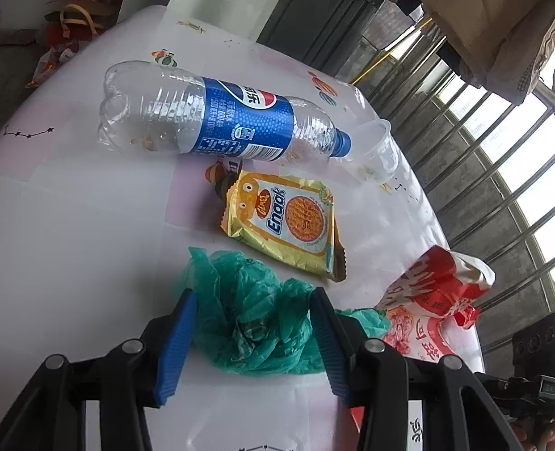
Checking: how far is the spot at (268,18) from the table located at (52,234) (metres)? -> 1.025 m.
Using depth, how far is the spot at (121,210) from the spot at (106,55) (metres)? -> 0.251 m.
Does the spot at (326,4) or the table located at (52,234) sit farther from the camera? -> The spot at (326,4).
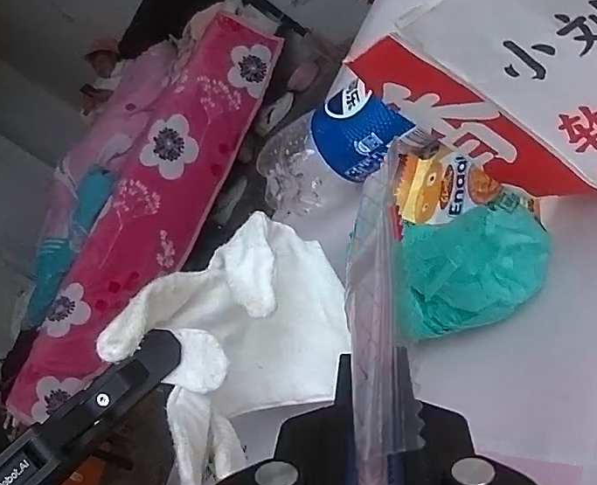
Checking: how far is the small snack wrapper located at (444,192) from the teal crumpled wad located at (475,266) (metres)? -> 0.088 m.
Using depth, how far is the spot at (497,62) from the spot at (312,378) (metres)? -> 0.141 m.
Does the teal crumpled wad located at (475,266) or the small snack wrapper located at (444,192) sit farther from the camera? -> The small snack wrapper.
